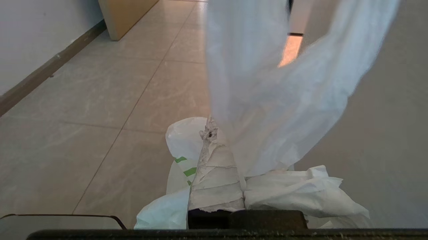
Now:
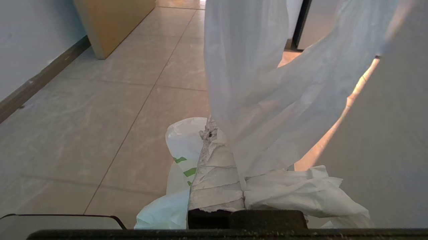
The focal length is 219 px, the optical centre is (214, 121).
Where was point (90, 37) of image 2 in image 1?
[107, 21]
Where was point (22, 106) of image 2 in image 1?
[52, 75]
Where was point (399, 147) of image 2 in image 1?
[316, 38]
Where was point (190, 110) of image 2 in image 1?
[193, 78]
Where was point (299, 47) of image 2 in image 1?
hidden
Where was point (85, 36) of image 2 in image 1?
[102, 20]
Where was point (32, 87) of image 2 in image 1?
[59, 60]
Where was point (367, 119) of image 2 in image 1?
[307, 35]
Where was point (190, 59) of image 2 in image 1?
[192, 40]
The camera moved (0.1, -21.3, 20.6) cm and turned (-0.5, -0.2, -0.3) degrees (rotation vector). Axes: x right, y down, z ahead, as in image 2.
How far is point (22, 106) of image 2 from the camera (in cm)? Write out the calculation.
In image 1: (52, 75)
Lens distortion: small
Corrected for the turn = (52, 75) rotated by (0.5, 0.2, 0.3) degrees = (53, 72)
Shift in y = 72 - 106 = -34 px
Pixels from centre = 72 - 121 = -49 px
Depth = (focal length × move down - pixels from centre × move ahead) / shift = (219 × (-21.3) - (-49) × 20.6) / (-34) = (-4664.7 - (-1009.4)) / (-34) = -3655.3 / (-34) = 107.5 cm
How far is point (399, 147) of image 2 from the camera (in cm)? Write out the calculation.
In image 1: (316, 38)
Lens distortion: small
Corrected for the turn = (316, 38) rotated by (0.5, 0.2, 0.3) degrees = (318, 36)
Shift in y = 36 - 147 = -111 px
Pixels from centre = 36 - 121 = -85 px
Depth = (focal length × move down - pixels from centre × move ahead) / shift = (219 × (-21.3) - (-85) × 20.6) / (-111) = (-4664.7 - (-1751)) / (-111) = -2913.7 / (-111) = 26.2 cm
